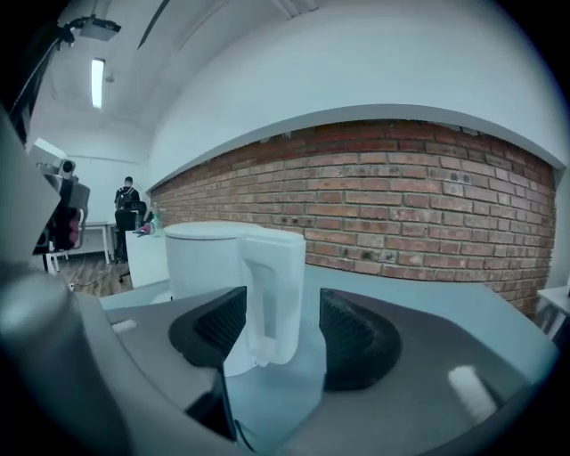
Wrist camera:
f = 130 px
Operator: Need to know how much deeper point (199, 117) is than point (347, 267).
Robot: 33.9 centimetres
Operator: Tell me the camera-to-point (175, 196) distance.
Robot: 142.1 centimetres
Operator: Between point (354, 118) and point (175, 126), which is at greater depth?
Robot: Point (175, 126)
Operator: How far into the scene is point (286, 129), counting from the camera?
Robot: 58.8 centimetres
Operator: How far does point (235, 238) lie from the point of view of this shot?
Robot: 13.3 centimetres
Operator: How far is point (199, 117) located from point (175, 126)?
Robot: 81.7 centimetres
